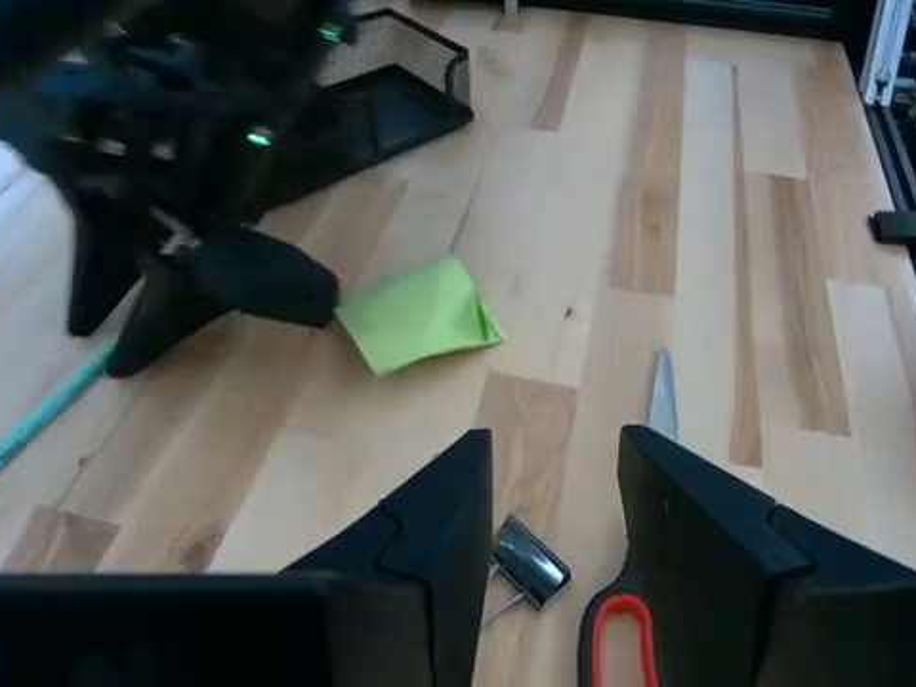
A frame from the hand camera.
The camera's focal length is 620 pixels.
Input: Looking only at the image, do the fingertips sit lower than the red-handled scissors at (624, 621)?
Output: no
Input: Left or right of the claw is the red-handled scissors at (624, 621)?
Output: right
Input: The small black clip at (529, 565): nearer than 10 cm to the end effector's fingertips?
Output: no
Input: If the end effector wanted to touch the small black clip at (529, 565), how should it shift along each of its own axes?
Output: 0.1 cm left, 10.8 cm down, 10.3 cm forward
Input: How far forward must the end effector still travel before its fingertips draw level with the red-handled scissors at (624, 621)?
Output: 9.2 cm
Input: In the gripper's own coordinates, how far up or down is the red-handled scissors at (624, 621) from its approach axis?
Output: 12.5 cm down
